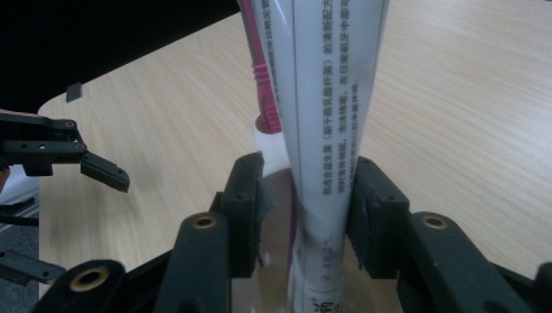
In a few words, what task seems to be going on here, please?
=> Moving toiletries on a table
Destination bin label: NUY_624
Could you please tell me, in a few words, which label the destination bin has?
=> NUY_624
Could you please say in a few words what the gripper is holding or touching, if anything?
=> A white printed tube
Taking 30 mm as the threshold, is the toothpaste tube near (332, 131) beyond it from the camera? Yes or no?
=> yes
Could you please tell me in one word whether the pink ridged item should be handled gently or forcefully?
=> Gently
